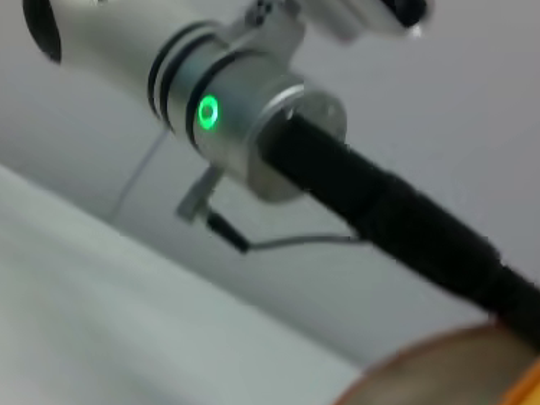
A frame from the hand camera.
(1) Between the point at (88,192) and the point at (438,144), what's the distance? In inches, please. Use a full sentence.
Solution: A string stretched from the point at (88,192) to the point at (438,144) would measure 14.1 in.
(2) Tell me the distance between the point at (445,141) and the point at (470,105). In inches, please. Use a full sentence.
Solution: As the crow flies, the point at (445,141) to the point at (470,105) is 1.7 in.
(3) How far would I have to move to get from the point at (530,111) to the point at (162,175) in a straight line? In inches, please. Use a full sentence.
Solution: The segment joining the point at (530,111) and the point at (162,175) has a length of 14.9 in.
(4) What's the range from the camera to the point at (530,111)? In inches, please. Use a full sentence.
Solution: Relative to the camera, the point at (530,111) sits at a depth of 35.9 in.
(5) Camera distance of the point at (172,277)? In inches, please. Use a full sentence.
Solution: Along the camera's viewing axis, the point at (172,277) is 33.4 in out.
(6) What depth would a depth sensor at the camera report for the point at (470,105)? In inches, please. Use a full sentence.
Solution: The estimated depth of the point at (470,105) from the camera is 35.4 in.
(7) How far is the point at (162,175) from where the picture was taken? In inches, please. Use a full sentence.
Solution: The photo places the point at (162,175) at a depth of 34.3 in.
